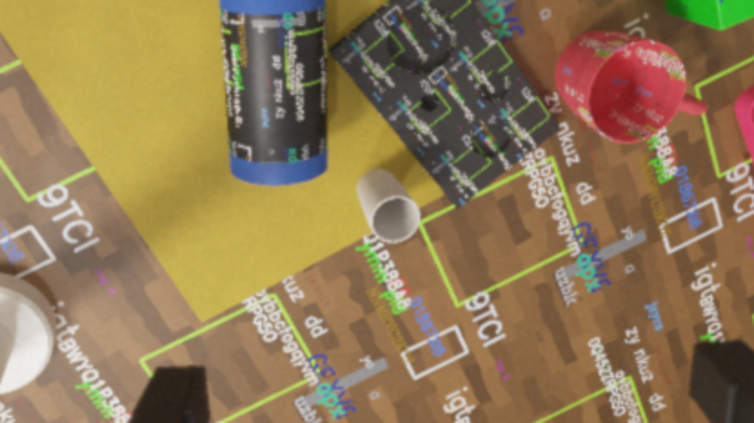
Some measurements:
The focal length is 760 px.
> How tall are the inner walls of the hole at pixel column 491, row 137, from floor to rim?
0.7 cm
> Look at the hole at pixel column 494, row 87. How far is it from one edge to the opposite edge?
2.3 cm
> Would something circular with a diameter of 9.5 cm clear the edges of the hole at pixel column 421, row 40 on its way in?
no
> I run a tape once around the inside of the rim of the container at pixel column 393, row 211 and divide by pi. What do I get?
3.2 cm
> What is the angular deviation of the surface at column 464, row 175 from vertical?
90 degrees
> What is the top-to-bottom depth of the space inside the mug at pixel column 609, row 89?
5.6 cm
